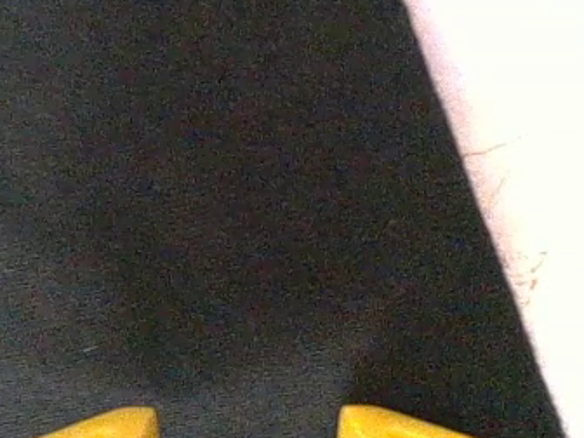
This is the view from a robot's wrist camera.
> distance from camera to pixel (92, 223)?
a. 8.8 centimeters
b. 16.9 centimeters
a. 8.8 centimeters
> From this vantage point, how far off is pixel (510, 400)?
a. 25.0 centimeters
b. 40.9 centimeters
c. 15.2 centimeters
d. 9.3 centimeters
d. 9.3 centimeters
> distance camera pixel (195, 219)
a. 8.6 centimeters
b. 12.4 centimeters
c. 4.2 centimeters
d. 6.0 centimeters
a. 8.6 centimeters
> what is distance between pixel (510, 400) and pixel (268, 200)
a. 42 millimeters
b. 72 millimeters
a. 42 millimeters
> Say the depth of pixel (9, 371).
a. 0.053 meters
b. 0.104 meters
b. 0.104 meters
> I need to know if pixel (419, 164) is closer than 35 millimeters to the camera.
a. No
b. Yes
a. No
